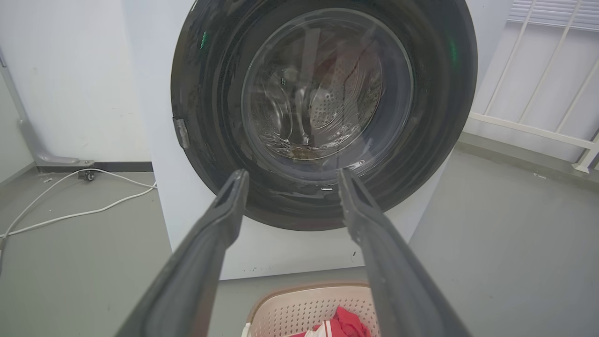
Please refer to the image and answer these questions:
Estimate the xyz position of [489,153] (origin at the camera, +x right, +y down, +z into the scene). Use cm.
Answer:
(125.1, -5.7, 146.4)

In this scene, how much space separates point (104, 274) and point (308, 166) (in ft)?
2.032

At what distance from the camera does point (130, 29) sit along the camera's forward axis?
29.4 centimetres

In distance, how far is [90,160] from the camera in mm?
939

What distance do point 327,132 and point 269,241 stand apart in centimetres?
28.7

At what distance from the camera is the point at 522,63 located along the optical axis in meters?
1.327

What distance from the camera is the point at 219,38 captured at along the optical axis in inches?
11.83

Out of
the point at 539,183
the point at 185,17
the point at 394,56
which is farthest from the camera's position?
the point at 539,183

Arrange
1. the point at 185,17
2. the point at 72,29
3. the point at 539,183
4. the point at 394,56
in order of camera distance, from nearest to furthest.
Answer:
the point at 185,17
the point at 394,56
the point at 72,29
the point at 539,183

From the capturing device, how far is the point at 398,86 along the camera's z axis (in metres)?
0.409

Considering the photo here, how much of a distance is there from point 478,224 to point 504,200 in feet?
0.994

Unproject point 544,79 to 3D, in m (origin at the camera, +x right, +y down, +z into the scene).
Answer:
(1.515, -0.513, 1.316)

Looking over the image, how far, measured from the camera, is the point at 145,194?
2.888 feet

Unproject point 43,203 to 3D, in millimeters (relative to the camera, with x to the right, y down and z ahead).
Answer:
(-933, 150, 783)

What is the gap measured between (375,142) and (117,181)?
103.8 cm

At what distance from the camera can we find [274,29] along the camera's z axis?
324 mm

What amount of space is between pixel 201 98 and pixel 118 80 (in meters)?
0.758

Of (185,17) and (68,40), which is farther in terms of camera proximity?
(68,40)

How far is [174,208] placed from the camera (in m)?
0.443

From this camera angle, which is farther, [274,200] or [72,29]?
[72,29]

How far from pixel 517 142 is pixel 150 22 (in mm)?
2052

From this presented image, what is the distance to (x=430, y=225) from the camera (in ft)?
2.776

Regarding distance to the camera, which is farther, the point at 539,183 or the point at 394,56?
the point at 539,183
